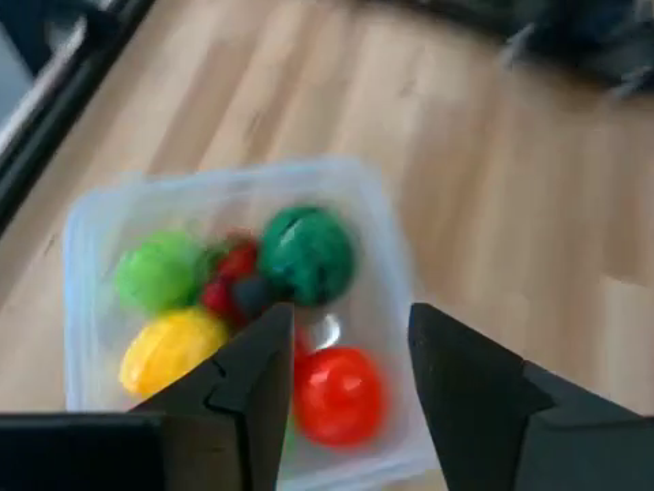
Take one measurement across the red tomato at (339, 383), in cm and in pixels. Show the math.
True span: about 4.9 cm
Edge pixels: (339, 348), (339, 446)
Span in pixels = 446 - 348 = 98 px
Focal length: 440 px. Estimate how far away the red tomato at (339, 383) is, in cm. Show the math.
Depth = focal length * true span / span in pixels = 440 * 4.9 / 98 = 22.0 cm
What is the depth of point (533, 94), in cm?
37.6
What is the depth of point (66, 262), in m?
0.275
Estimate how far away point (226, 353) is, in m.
0.076
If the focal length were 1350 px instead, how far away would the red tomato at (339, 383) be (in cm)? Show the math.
Depth = focal length * true span / span in pixels = 1350 * 4.9 / 98 = 67.5 cm
